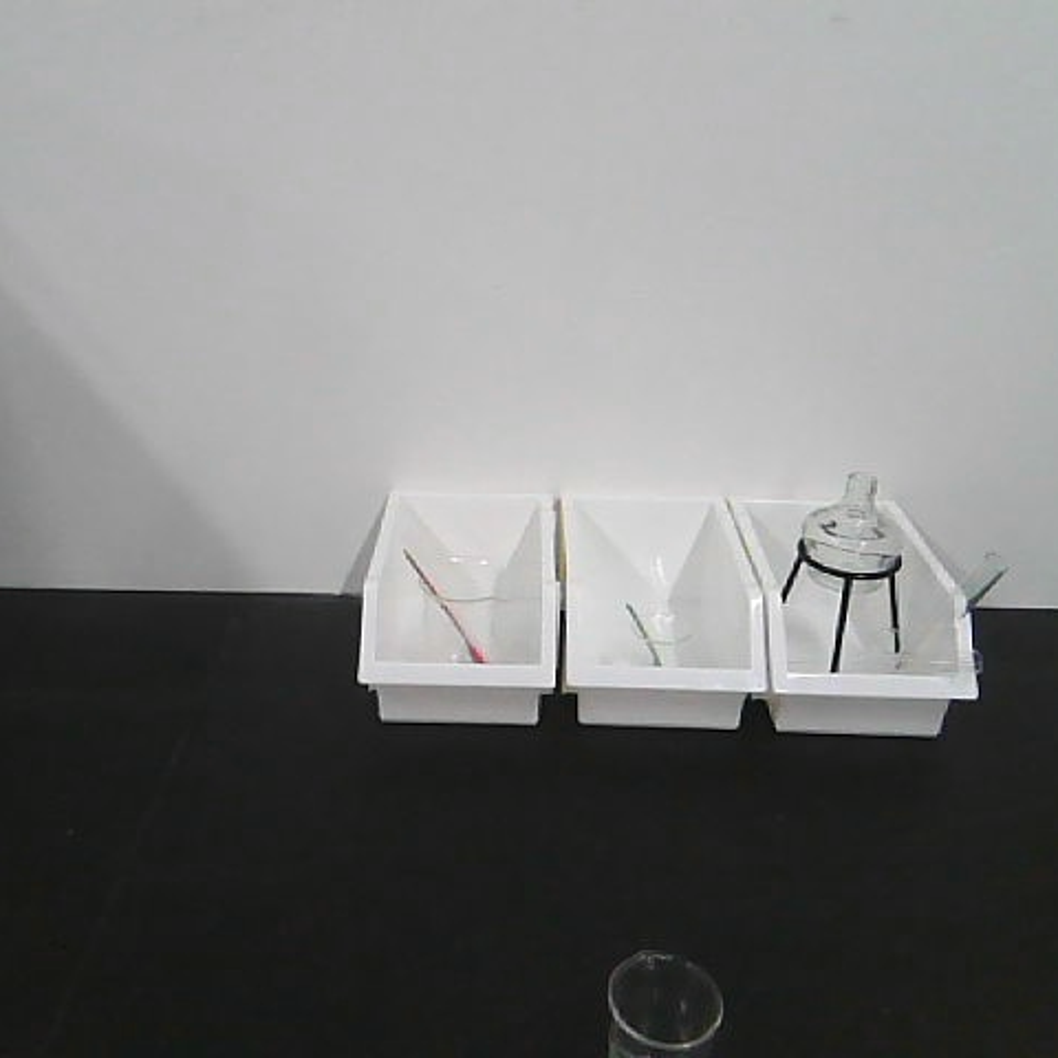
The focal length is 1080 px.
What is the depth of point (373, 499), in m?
1.04
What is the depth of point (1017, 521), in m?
1.03
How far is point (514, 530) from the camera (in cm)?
102.6
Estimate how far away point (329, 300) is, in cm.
95.6
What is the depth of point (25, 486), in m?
1.05
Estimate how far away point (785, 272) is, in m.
0.94
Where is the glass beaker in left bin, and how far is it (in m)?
(461, 589), 1.046 m
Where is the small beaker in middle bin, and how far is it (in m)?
(653, 633), 0.987 m
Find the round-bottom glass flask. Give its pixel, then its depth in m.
(849, 541), 0.902 m
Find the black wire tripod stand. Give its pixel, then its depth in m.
(801, 558), 1.015 m
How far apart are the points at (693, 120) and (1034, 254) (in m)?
0.32
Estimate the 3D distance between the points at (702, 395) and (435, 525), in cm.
27.6
